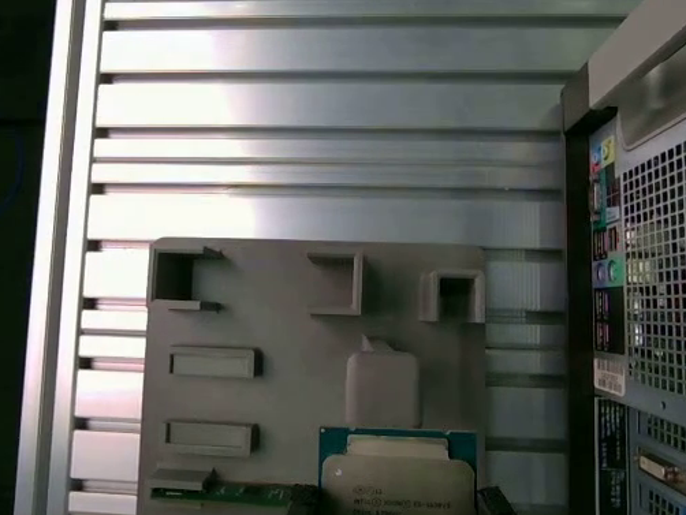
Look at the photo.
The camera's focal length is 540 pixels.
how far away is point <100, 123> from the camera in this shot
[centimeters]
36.8 centimeters
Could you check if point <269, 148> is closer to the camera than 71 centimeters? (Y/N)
Y
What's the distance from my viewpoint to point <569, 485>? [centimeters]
32.1 centimeters
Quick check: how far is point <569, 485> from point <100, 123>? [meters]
0.381 meters
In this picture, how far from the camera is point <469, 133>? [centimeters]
35.8 centimeters
